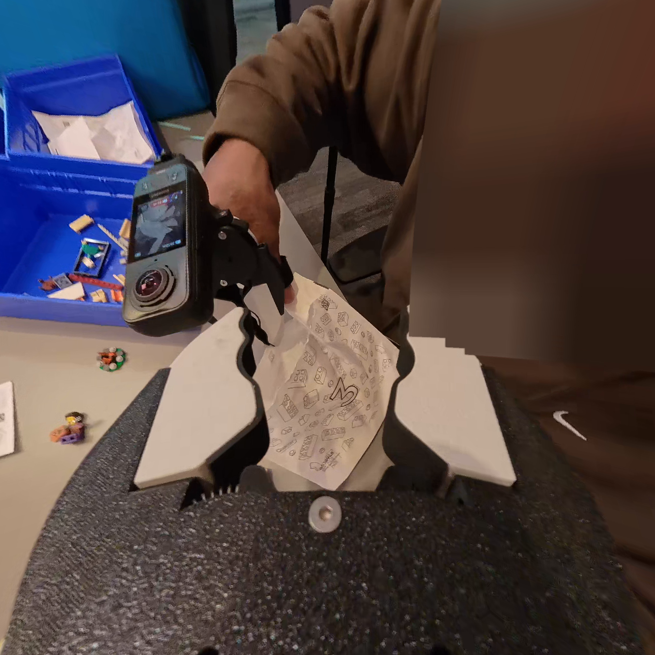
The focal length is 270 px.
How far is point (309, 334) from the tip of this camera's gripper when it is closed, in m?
0.151

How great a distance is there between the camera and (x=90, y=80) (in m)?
0.580

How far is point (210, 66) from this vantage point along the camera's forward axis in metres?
0.676

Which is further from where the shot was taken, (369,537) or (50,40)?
(50,40)

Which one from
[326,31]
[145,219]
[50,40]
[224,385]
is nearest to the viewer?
[224,385]

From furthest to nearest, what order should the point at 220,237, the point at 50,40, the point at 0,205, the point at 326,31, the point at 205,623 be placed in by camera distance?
the point at 50,40 > the point at 0,205 > the point at 326,31 > the point at 220,237 > the point at 205,623

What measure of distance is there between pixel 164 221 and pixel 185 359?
11.0 centimetres

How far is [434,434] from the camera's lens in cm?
6.8

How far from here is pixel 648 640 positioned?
7.81 inches

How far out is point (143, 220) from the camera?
16.4 cm

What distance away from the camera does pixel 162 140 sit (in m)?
0.678

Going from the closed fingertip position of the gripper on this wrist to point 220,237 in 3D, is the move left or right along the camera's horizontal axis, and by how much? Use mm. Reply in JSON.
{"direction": "left", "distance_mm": 77}

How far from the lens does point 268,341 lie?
0.944 feet

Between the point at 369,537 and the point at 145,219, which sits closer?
the point at 369,537

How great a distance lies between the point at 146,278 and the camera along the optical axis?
0.145 meters

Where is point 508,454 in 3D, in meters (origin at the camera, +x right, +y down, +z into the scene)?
(0.042, 0.029, 0.064)

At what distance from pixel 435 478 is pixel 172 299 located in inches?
5.39

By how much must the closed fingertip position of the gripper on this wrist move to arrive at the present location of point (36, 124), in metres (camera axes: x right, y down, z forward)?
(-0.592, -0.405, 0.416)

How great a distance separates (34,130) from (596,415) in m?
0.960

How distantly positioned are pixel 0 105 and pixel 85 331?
2.085ft

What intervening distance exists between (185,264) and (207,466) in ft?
0.379

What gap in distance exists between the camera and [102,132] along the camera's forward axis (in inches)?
21.09

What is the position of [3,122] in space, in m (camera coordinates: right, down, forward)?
(-0.674, -0.426, 0.572)

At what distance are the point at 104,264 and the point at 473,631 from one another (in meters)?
0.545

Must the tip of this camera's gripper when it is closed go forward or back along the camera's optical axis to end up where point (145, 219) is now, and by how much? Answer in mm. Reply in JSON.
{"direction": "forward", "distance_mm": 20}

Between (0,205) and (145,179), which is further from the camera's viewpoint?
(0,205)

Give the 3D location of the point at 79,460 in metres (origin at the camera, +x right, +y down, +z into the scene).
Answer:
(-0.291, 0.156, 0.323)
